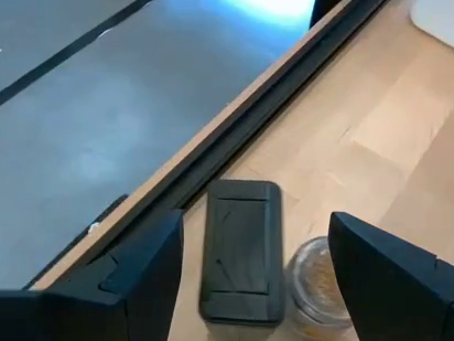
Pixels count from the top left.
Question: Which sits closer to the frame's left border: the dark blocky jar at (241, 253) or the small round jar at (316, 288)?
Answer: the dark blocky jar

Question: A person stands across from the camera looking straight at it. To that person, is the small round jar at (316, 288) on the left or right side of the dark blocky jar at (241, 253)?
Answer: left

